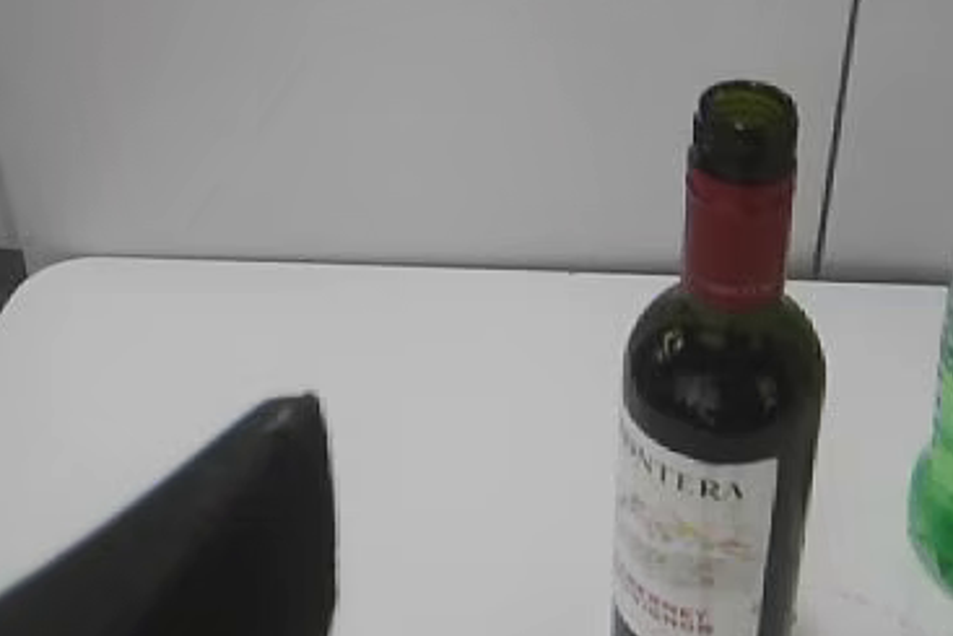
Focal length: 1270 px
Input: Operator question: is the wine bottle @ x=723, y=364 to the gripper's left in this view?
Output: No
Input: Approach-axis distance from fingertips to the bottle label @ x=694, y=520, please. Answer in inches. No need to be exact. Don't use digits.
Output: Eight inches
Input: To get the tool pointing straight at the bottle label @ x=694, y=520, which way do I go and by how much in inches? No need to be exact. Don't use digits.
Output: Zero inches right and six inches down
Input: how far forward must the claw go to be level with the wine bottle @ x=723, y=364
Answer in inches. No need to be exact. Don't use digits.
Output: Eight inches
